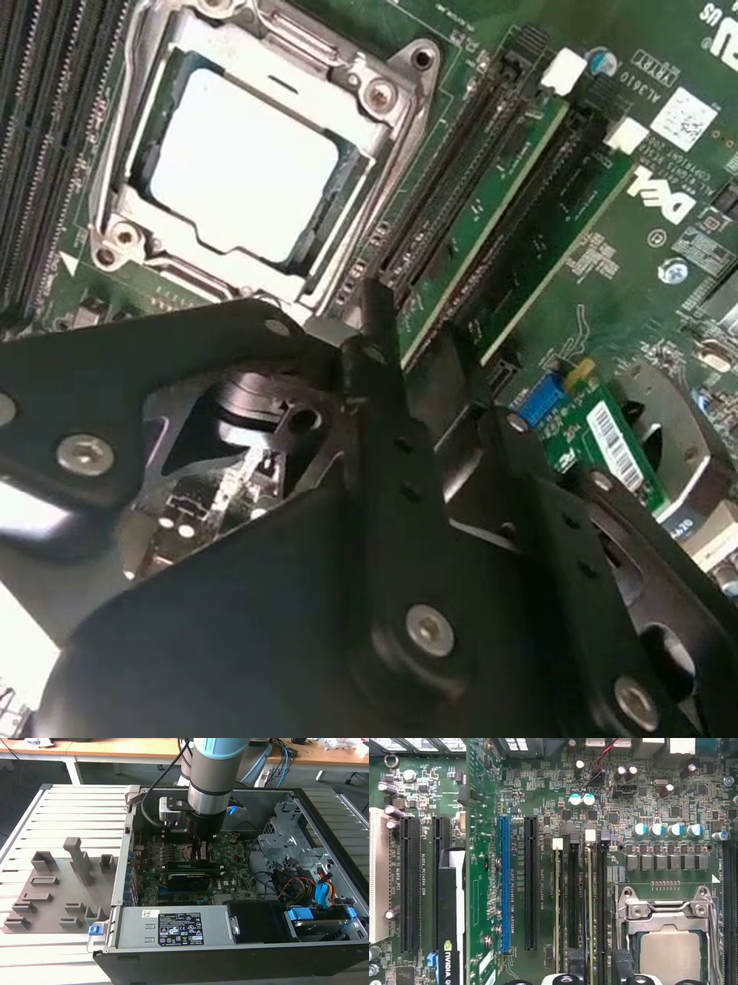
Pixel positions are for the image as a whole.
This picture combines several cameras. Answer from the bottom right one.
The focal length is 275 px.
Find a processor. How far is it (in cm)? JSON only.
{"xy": [671, 955], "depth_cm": 19.0}
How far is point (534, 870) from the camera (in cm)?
18.8
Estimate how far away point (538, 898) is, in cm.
18.9
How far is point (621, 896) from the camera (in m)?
0.195
